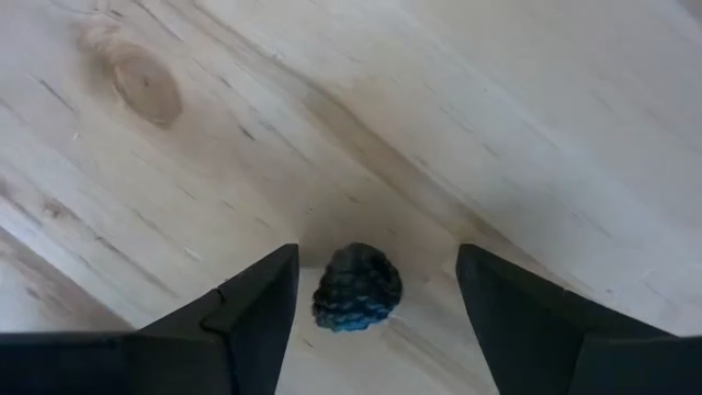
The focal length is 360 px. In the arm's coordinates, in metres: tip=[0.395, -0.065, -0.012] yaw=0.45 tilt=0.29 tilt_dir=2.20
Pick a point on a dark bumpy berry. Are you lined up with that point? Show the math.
Dark bumpy berry: pixel (357, 288)
Where the gripper would land: (386, 262)
Error right in the image ≈ -0.009 m
Error up in the image ≈ -0.002 m
Image right, in the arm's axes = (cos(yaw), sin(yaw)) = (cos(0.45), sin(0.45)) = (0.900, 0.435)
Image up, in the arm's axes = (-sin(yaw), cos(yaw)) = (-0.435, 0.900)
Move = error right × image right + error up × image up = -0.009 × (0.900, 0.435) + (-0.002) × (-0.435, 0.900) = (-0.007, -0.006) m
New position = tip + move = (0.395, -0.065) + (-0.007, -0.006) = (0.388, -0.071) m
Distance to move = √((-0.007)² + (-0.006)²) = 0.009 m
Lined up (within 0.02 m)? 0.009 < 0.02, so yes
